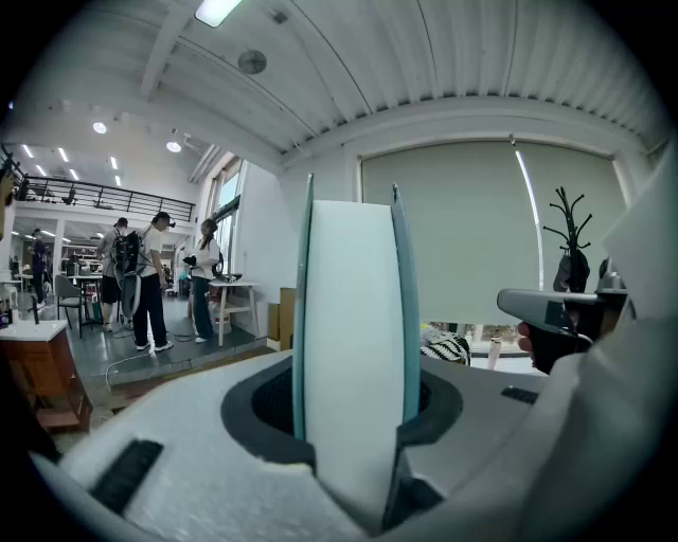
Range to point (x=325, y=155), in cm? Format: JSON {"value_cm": 171.8}
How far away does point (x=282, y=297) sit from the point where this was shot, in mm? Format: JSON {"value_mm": 1914}
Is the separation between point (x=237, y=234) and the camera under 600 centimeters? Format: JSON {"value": true}
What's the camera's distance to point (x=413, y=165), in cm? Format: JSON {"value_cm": 140.8}
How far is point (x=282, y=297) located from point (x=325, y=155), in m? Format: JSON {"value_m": 1.862}
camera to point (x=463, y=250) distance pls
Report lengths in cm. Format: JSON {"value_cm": 120.9}
